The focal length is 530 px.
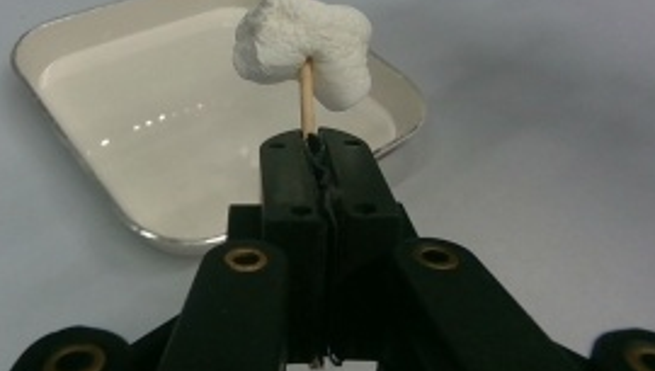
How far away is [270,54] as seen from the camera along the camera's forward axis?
0.09 meters

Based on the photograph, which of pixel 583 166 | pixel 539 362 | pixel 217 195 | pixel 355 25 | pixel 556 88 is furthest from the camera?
pixel 556 88

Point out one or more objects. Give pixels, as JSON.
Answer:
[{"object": "thin skewer", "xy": [304, 95]}]

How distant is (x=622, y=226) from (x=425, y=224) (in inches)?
3.59

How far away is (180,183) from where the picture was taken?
0.21m

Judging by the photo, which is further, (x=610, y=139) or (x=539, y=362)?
(x=610, y=139)

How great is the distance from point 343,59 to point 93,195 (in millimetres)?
143

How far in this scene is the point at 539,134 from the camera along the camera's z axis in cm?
28.1

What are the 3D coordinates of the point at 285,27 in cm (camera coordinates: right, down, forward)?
(-0.8, -2.8, 9.2)

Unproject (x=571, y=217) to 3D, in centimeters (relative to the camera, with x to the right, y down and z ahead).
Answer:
(10.5, 1.3, 24.7)

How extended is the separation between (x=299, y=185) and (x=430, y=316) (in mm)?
31

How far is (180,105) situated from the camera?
9.34 inches

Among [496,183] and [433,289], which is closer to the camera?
[433,289]

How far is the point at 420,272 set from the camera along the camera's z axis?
7.2 centimetres

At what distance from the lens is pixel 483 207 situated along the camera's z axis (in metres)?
0.24

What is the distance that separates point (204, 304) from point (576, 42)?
35.2 centimetres

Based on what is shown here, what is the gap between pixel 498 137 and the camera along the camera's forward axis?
27.2 cm

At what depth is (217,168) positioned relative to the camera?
21.8 cm
